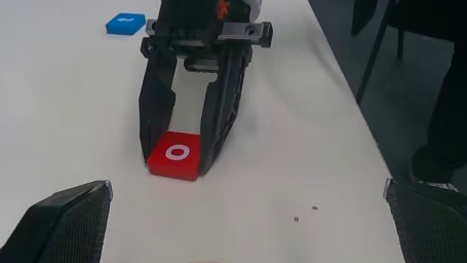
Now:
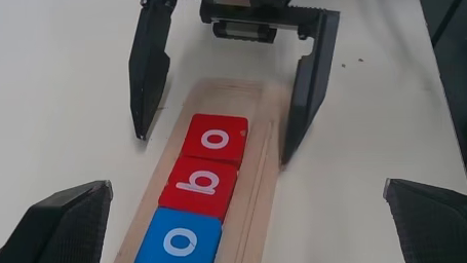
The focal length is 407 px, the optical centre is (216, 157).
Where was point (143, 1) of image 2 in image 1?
moved
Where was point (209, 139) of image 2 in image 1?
moved
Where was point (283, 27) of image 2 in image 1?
moved
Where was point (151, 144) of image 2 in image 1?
out of view
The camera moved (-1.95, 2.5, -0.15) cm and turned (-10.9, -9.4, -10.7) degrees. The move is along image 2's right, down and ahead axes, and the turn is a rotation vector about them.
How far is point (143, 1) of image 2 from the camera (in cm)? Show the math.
Match in image 1: it moved, so can't triangulate
Depth by eye ≈ 22.5 cm
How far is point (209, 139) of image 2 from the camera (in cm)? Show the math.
Match in image 1: it moved, so can't triangulate
Depth by eye ≈ 20.8 cm
